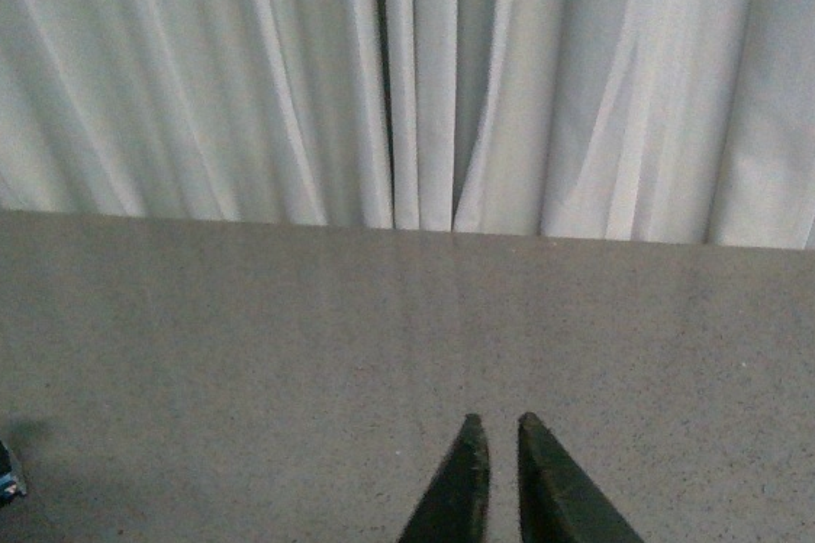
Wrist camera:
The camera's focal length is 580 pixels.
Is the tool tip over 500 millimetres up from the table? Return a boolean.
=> false
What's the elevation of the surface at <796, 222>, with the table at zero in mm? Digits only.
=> 39
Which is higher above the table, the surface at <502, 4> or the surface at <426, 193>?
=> surface at <502, 4>
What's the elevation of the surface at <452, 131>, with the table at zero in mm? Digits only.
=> 123
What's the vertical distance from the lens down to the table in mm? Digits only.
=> 290
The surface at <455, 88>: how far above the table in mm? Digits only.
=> 167
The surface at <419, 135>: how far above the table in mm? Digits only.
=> 118
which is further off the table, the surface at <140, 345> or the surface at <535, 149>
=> surface at <535, 149>
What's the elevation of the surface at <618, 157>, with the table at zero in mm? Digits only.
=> 102
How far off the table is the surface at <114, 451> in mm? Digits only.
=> 0
